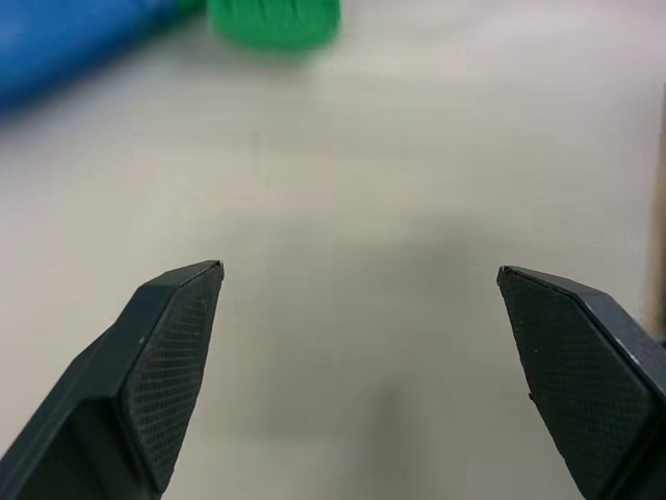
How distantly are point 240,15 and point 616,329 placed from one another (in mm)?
195

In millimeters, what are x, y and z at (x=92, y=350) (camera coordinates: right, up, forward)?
(-37, -15, 62)

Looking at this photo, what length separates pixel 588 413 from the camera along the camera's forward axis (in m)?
0.07

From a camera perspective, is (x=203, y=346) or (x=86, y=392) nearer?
(x=86, y=392)

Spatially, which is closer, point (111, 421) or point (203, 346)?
point (111, 421)

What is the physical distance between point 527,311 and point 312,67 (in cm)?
15.4

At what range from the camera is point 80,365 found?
0.197 feet

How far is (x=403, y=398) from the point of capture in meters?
0.09

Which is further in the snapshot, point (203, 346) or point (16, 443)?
point (203, 346)

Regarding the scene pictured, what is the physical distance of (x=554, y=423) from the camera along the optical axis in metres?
0.07

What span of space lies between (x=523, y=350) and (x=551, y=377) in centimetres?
1.1

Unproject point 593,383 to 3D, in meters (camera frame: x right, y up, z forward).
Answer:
(0.042, -0.021, 0.065)

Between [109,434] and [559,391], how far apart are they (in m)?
0.07

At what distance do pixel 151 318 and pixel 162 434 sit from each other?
0.063 feet

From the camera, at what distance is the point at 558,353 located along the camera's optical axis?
2.95 inches

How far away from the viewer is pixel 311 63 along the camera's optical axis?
19.5 cm

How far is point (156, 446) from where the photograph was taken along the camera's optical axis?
64 mm

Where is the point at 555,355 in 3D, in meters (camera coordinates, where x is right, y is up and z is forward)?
(0.042, -0.019, 0.076)

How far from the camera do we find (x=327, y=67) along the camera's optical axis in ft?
0.63

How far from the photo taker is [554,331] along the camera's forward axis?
7.7cm
